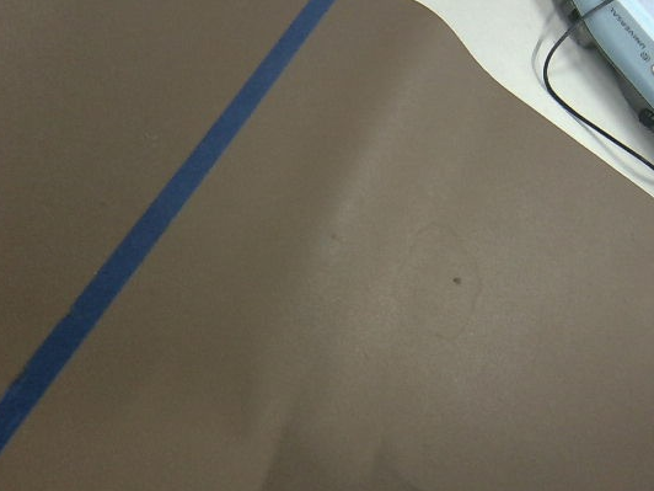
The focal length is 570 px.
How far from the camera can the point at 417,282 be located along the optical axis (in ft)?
0.81

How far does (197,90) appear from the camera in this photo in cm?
24.0

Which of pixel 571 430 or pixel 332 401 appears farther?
pixel 571 430

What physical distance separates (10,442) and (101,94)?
0.422 ft

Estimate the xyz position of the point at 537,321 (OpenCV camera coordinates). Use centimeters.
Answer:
(9.7, 3.5, 26.3)

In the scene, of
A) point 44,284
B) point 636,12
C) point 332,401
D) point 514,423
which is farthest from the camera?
point 636,12

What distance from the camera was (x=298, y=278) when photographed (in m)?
0.23

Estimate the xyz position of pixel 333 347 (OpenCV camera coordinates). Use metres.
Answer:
(0.003, 0.040, 0.225)

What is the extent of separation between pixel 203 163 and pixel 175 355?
77 millimetres

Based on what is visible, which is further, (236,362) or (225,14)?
(225,14)

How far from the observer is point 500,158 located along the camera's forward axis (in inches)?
11.28

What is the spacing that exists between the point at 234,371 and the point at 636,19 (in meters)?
0.48

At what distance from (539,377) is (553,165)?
0.369ft

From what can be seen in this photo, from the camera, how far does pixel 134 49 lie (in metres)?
0.24

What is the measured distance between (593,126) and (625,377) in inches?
10.77

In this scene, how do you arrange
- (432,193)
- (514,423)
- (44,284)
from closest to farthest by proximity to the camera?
(44,284) → (514,423) → (432,193)

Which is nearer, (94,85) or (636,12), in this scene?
(94,85)

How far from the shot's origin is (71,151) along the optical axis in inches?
8.43

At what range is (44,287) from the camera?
0.646 ft

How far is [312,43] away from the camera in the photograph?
0.879 feet

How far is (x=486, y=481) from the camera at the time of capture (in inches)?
9.05

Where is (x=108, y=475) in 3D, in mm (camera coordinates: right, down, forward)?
(-70, 73, 186)

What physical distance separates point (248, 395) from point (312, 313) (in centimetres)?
4.0
